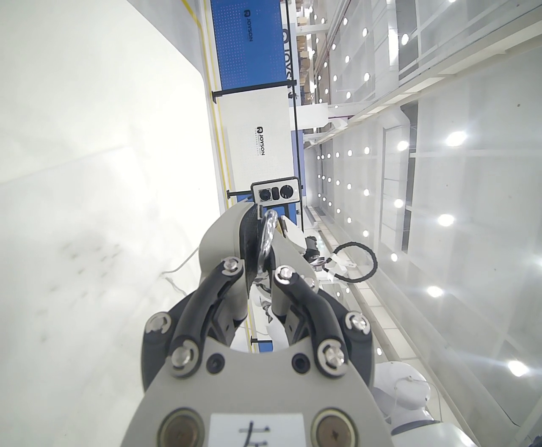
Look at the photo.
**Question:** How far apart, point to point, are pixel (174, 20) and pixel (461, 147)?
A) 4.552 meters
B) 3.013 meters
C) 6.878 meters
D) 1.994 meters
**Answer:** A)

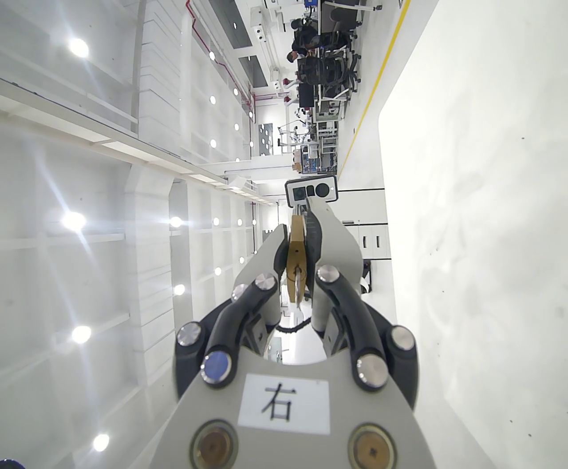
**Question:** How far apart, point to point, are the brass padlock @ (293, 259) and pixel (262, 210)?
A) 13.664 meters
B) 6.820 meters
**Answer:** B)

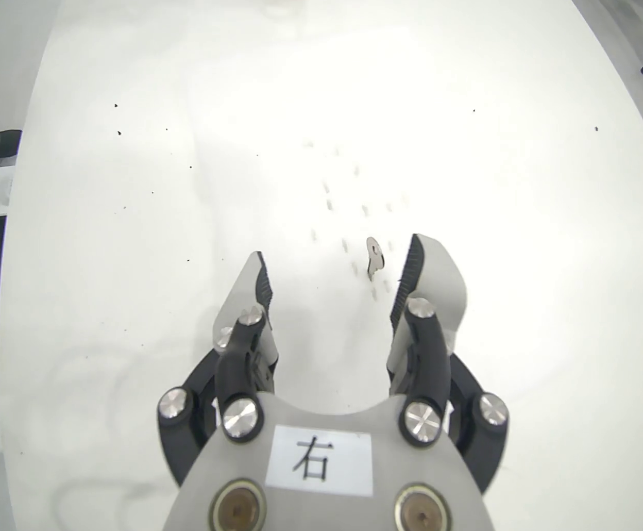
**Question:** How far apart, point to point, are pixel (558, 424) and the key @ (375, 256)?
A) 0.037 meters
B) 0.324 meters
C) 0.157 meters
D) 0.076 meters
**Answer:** C)

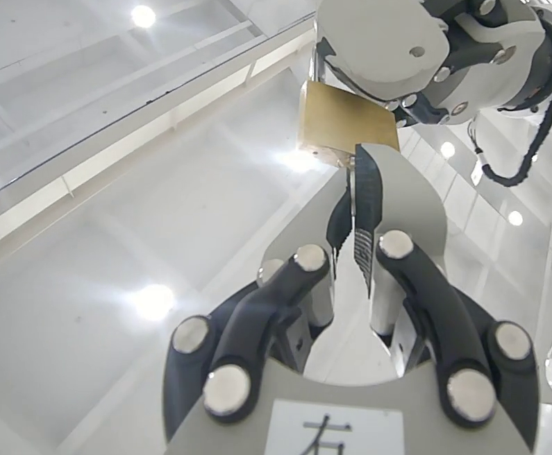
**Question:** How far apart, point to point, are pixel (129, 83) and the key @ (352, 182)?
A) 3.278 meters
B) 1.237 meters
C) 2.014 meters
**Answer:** A)

